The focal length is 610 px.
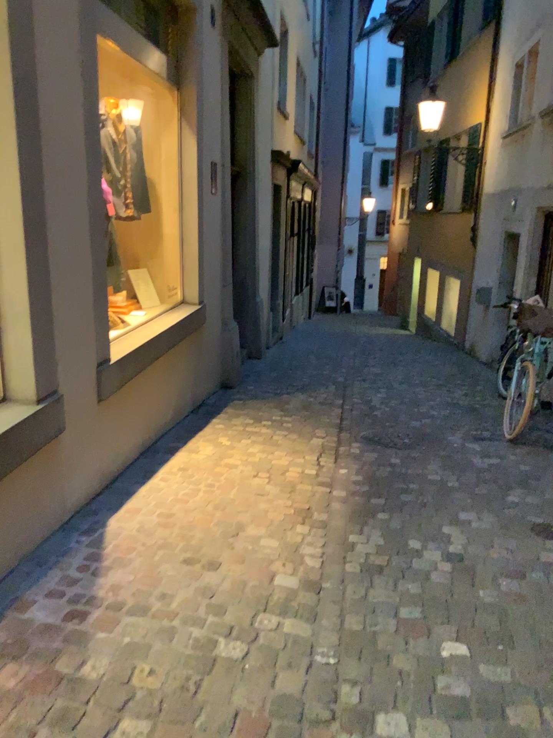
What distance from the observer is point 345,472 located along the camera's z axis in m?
4.02

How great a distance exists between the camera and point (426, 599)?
2.50m

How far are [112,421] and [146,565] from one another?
1.07 meters

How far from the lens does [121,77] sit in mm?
4488

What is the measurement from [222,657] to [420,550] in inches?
49.3

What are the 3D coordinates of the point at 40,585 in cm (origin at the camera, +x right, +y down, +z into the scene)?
(-91, 87, 237)

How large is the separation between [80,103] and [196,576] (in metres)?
2.14

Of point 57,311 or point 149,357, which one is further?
point 149,357

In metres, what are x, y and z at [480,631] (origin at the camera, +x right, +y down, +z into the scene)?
(0.77, 1.02, 2.29)

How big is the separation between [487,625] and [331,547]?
82 cm

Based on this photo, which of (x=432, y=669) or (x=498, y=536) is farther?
(x=498, y=536)

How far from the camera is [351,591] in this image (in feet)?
8.38

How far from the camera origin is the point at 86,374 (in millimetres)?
3016

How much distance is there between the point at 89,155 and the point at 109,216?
1.59 metres

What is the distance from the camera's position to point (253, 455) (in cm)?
426

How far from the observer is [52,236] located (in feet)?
8.65

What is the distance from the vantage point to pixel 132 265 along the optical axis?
471 centimetres

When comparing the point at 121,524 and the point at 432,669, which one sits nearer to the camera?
the point at 432,669

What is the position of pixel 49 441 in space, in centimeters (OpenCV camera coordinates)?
(-99, 35, 268)

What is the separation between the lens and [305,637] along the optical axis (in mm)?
2217

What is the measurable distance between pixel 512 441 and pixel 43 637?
12.5 feet

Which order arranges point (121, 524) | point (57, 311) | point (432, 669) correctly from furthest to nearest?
1. point (121, 524)
2. point (57, 311)
3. point (432, 669)

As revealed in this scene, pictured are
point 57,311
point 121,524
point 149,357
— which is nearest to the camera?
point 57,311
